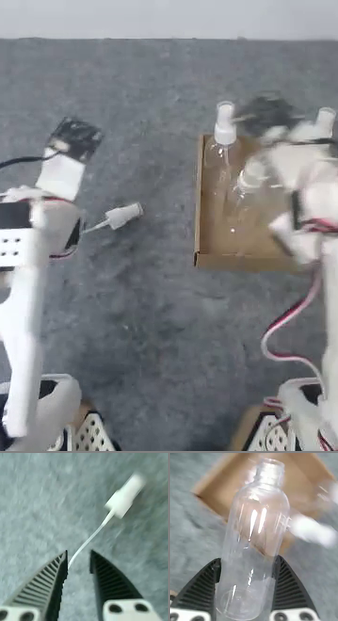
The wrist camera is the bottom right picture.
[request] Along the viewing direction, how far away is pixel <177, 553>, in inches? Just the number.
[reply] 10.2
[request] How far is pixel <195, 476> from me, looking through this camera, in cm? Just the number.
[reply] 24.6
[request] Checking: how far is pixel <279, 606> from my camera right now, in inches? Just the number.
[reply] 3.5
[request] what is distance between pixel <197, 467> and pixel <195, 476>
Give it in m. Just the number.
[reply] 0.014
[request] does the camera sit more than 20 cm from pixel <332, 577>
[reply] yes
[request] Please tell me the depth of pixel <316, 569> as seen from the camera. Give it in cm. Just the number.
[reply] 31.3
